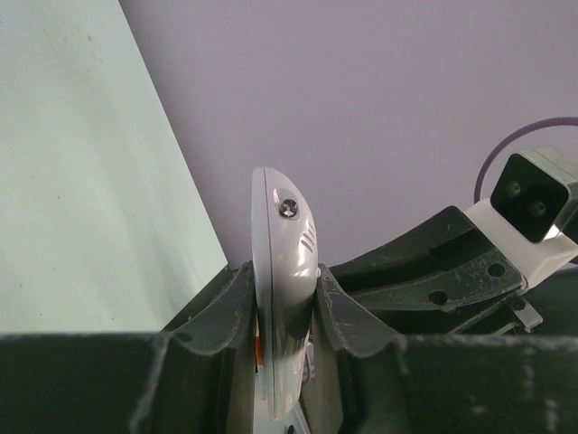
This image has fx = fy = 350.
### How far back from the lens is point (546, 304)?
Depth: 8.7 in.

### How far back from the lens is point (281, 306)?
Depth: 4.2 in.

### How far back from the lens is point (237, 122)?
Depth: 32.1 in.

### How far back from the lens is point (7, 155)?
Depth: 14.1 in.

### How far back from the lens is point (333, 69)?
Depth: 30.2 in.

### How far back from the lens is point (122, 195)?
Depth: 20.5 in.

